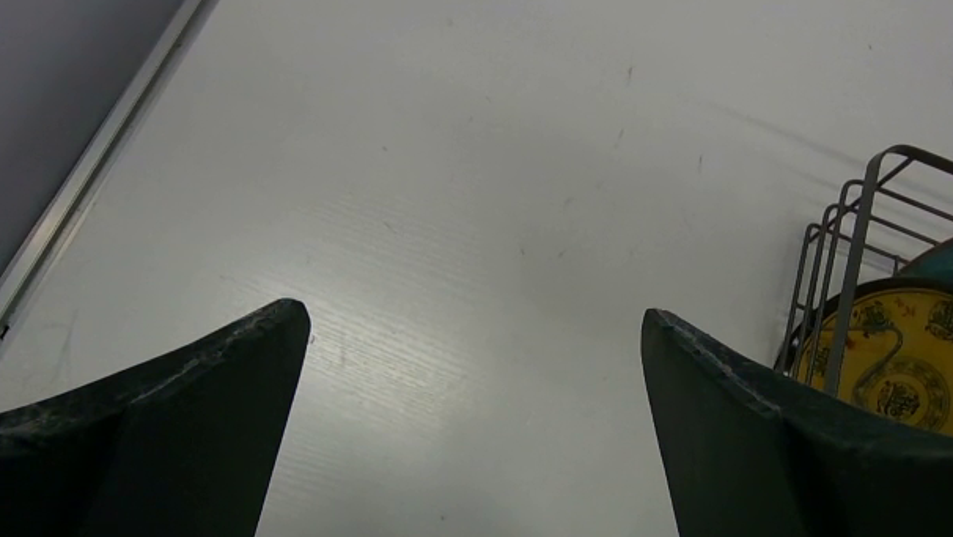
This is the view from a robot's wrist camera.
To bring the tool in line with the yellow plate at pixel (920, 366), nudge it right.
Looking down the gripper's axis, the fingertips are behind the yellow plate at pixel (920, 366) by 4 inches.
